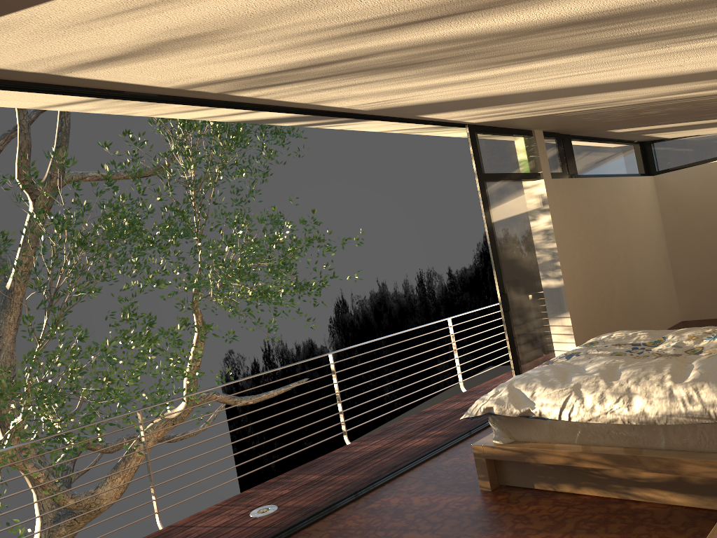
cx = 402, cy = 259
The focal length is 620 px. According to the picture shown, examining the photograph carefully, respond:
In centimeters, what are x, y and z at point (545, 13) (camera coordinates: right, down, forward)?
(53, -91, 229)

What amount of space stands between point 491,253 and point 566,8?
3186 millimetres

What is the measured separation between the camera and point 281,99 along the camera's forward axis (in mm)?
3644

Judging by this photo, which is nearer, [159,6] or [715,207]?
[159,6]

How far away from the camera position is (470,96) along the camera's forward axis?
395 centimetres

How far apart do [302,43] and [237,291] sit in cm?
536

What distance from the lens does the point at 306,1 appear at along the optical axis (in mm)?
1987

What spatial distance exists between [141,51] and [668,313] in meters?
7.26

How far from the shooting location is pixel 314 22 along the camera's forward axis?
220cm

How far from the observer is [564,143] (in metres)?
6.66

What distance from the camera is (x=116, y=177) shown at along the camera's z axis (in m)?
11.5

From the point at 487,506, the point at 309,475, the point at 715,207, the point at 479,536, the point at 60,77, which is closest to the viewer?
the point at 60,77

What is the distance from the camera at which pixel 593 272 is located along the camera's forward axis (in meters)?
6.59

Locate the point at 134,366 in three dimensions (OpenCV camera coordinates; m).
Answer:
(-2.85, 1.14, 6.58)

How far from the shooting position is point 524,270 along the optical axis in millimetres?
5652

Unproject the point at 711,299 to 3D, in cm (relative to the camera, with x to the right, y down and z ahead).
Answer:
(399, 51, 799)

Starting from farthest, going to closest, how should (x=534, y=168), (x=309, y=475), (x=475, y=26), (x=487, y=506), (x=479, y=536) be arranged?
(x=534, y=168) > (x=309, y=475) > (x=487, y=506) > (x=479, y=536) > (x=475, y=26)

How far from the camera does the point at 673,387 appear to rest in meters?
2.93

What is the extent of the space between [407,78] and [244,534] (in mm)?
2732

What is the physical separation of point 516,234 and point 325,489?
2.80 m

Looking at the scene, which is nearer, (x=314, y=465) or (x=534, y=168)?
(x=314, y=465)

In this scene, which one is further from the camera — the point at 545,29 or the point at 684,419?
the point at 684,419

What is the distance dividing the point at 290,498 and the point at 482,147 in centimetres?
324
